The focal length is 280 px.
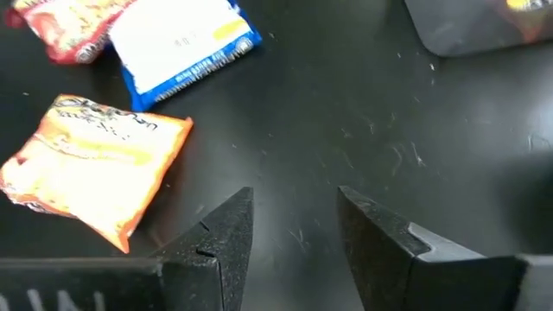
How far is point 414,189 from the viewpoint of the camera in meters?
0.232

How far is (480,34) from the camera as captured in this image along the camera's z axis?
9.51 inches

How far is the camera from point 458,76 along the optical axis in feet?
0.856

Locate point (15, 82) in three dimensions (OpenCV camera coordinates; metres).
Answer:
(-0.276, -0.075, 0.298)

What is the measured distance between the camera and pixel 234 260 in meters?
0.074

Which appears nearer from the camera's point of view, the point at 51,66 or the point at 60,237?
the point at 60,237

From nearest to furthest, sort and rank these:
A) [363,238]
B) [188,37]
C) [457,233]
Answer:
[363,238] < [457,233] < [188,37]

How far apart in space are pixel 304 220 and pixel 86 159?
17.9 cm

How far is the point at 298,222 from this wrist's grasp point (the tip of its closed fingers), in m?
0.128

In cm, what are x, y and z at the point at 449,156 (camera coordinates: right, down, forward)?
(14.9, 0.3, 23.8)

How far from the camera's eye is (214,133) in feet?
0.859

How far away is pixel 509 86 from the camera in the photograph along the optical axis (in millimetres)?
254

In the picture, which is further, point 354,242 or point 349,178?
point 349,178

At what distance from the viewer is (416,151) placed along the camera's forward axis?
24.2 cm

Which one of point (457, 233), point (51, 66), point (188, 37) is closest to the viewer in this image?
point (457, 233)

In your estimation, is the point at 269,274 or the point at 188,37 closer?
the point at 269,274

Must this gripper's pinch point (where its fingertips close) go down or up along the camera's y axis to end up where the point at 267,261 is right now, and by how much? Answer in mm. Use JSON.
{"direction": "down", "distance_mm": 67}

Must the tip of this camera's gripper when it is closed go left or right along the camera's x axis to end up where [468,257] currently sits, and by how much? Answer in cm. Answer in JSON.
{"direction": "right", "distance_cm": 3.1}

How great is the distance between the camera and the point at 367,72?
0.885 ft

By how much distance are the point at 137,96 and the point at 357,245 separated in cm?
24.2

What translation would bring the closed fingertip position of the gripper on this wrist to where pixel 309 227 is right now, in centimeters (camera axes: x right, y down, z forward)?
(1.8, 4.2, 12.0)

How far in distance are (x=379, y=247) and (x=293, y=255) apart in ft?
0.529

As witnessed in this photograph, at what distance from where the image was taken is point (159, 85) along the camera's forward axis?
257 mm

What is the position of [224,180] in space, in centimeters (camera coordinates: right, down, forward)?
(-4.4, 2.4, 24.7)

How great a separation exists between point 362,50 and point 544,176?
0.612 feet

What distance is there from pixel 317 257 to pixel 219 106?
0.530 ft

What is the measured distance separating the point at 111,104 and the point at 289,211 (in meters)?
0.206
